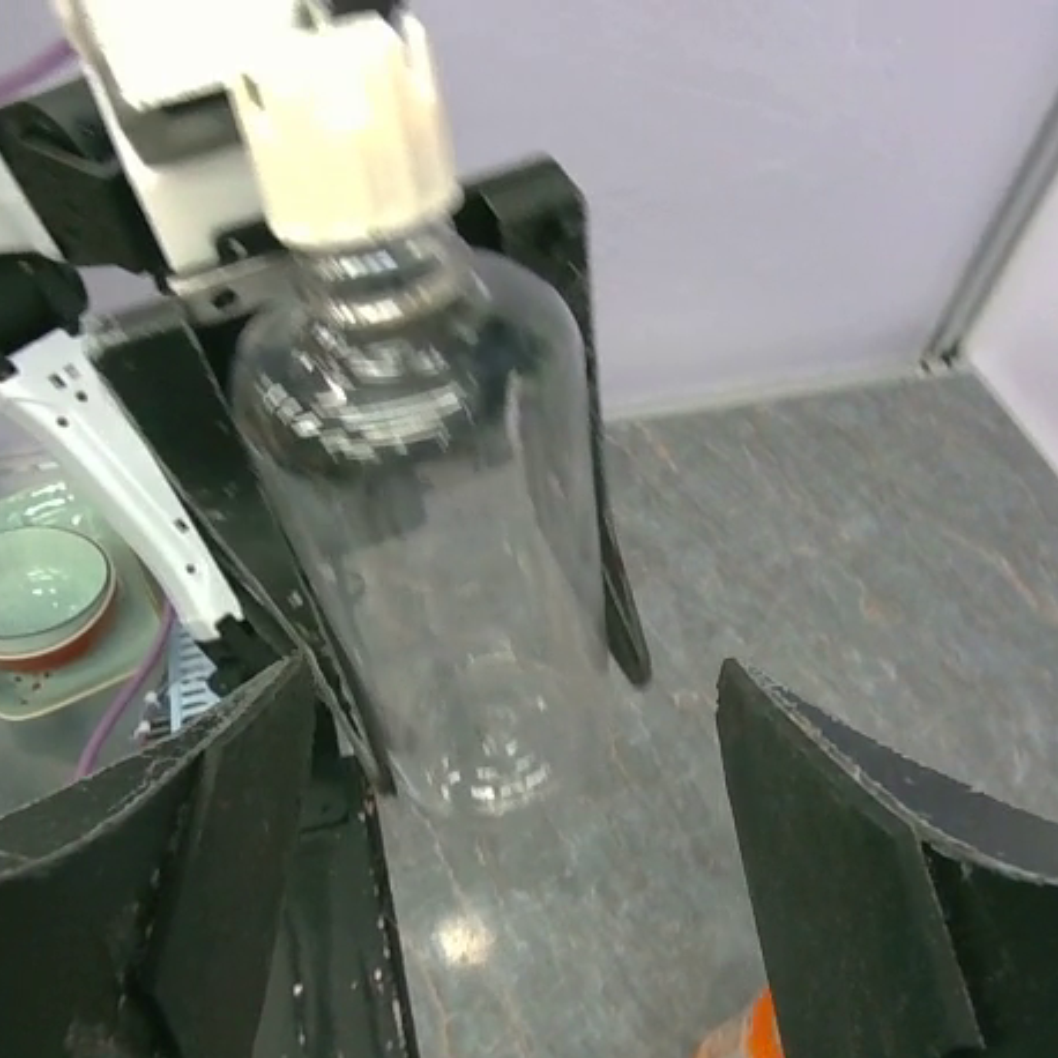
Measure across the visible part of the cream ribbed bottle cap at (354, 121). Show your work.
True size ≈ 3.1 cm
Endpoints: (248, 147), (439, 102)
Size in pixels = √((439 − 248)² + (147 − 102)²) = 196 px
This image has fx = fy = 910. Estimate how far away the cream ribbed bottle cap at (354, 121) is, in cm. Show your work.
Depth = focal length × true size / size in pixels = 910 × 3.1 / 196 = 14.4 cm
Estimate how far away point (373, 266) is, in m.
0.145
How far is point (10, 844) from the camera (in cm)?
7.8
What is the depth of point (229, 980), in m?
0.108
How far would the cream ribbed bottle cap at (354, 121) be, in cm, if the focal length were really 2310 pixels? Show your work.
Depth = focal length × true size / size in pixels = 2310 × 3.1 / 196 = 36.5 cm
